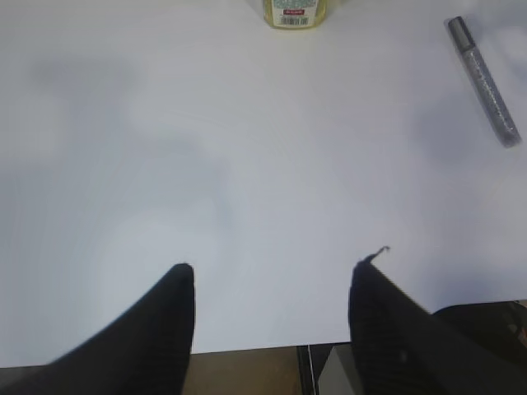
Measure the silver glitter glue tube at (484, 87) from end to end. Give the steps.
Actual span ≈ 13.1 cm
Opposite edges: (452, 19), (513, 146)
Span in pixels = √((513 - 452)² + (146 - 19)²) = 141 px
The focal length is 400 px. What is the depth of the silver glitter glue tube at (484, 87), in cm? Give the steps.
Depth = focal length × actual span / span in pixels = 400 × 13.1 / 141 = 37.2 cm
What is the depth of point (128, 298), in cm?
37.4
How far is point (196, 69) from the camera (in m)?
0.394
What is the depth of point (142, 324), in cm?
8.5
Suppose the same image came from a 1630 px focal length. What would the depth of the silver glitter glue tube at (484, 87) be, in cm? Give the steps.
Depth = focal length × actual span / span in pixels = 1630 × 13.1 / 141 = 151.4 cm
